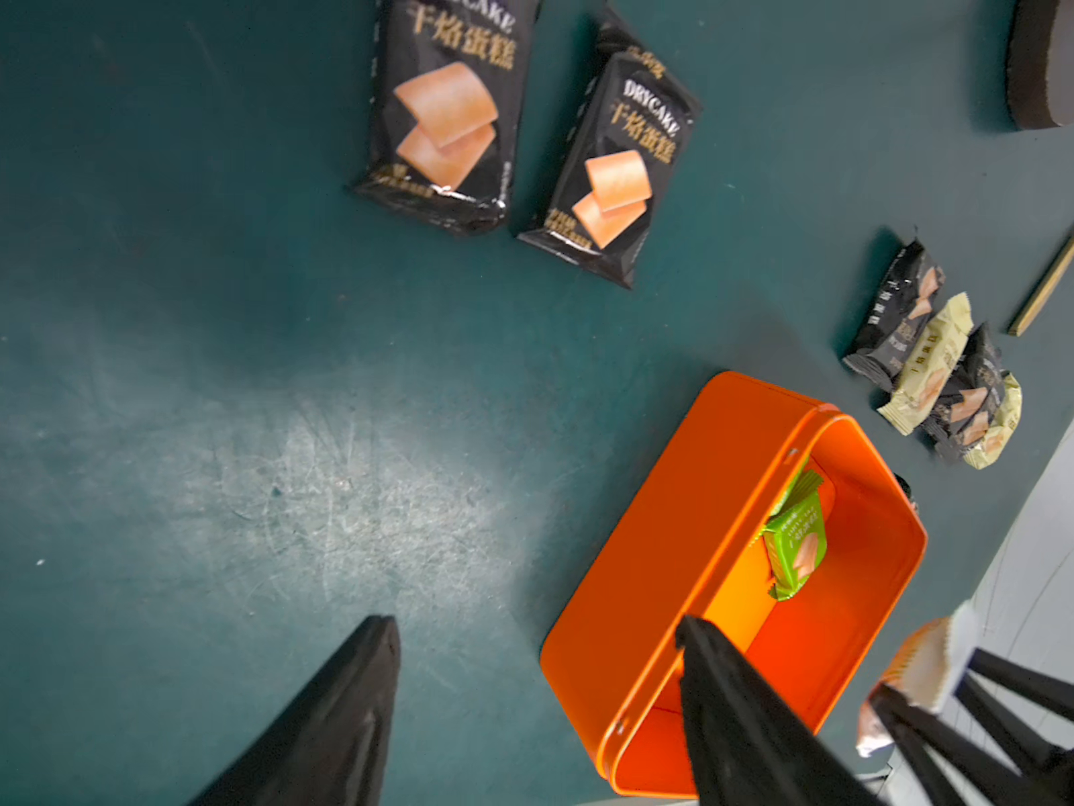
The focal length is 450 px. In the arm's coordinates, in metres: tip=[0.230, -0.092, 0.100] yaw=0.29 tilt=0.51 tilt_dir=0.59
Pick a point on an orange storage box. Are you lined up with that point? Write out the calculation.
Orange storage box: pixel (682, 561)
Where the gripper would land: (427, 465)
Offset right in the image ≈ 0.094 m
Offset up in the image ≈ -0.048 m
Image right, in the arm's axes = (cos(yaw), sin(yaw)) = (cos(0.29), sin(0.29)) = (0.958, 0.286)
Image up, in the arm's axes = (-sin(yaw), cos(yaw)) = (-0.286, 0.958)
Move = offset right × image right + offset up × image up = 0.094 × (0.958, 0.286) + (-0.048) × (-0.286, 0.958) = (0.104, -0.019) m
Target = tip + move = (0.230, -0.092) + (0.104, -0.019) = (0.334, -0.111) m
Length of the move = √(0.104² + (-0.019)²) = 0.106 m
Lined up (within 0.02 m)? 0.106 ≥ 0.02, so no
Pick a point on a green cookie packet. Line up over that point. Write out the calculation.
Green cookie packet: pixel (794, 532)
Where the gripper would land: (427, 465)
Offset right in the image ≈ 0.213 m
Offset up in the image ≈ -0.087 m
Image right, in the arm's axes = (cos(yaw), sin(yaw)) = (cos(0.29), sin(0.29)) = (0.958, 0.286)
Image up, in the arm's axes = (-sin(yaw), cos(yaw)) = (-0.286, 0.958)
Move = offset right × image right + offset up × image up = 0.213 × (0.958, 0.286) + (-0.087) × (-0.286, 0.958) = (0.229, -0.022) m
Target = tip + move = (0.230, -0.092) + (0.229, -0.022) = (0.459, -0.114) m
Length of the move = √(0.229² + (-0.022)²) = 0.230 m
Lined up to begin with (within 0.02 m)? 0.230 ≥ 0.02, so no
